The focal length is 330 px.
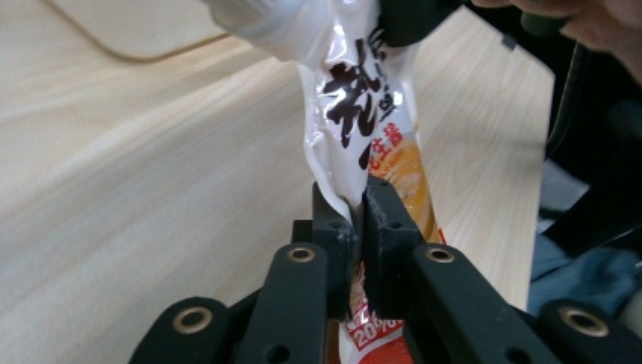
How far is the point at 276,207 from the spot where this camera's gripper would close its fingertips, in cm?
6.7

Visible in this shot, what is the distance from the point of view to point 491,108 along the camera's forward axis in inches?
13.40

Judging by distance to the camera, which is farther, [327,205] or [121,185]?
[121,185]

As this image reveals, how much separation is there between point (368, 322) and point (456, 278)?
0.044 m

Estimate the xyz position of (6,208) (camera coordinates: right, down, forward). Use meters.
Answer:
(-0.119, 0.010, 0.124)

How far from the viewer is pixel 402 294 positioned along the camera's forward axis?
80 mm

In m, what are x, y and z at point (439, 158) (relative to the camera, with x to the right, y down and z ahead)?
(0.092, -0.018, 0.254)

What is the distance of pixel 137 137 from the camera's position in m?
0.162

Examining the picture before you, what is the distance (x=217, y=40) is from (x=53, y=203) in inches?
5.86

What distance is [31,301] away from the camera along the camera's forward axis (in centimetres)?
11.2

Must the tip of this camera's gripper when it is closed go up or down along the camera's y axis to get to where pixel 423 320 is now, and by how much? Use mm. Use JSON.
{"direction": "down", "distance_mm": 23}

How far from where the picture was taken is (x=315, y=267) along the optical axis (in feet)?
0.220

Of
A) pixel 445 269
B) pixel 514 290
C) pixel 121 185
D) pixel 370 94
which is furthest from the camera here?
pixel 514 290

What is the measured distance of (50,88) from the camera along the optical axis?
0.158 metres

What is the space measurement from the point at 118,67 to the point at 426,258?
0.192 meters

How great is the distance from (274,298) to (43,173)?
135mm

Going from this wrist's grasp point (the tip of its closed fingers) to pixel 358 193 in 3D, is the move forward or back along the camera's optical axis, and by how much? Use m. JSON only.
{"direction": "back", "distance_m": 0.021}

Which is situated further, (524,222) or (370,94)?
(524,222)

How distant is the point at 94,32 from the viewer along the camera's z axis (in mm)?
174

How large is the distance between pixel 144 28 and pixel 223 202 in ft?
0.324

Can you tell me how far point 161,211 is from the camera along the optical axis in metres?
0.146

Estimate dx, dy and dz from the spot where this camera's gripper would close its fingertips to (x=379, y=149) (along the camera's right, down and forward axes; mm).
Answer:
(10, -18, -5)

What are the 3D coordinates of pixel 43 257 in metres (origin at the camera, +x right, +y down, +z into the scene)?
(-0.102, 0.027, 0.120)

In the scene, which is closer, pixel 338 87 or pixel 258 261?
pixel 338 87

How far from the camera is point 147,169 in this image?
0.155m

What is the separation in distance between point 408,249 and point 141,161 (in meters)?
0.134

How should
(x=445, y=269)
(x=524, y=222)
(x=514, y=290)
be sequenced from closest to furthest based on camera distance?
1. (x=445, y=269)
2. (x=514, y=290)
3. (x=524, y=222)
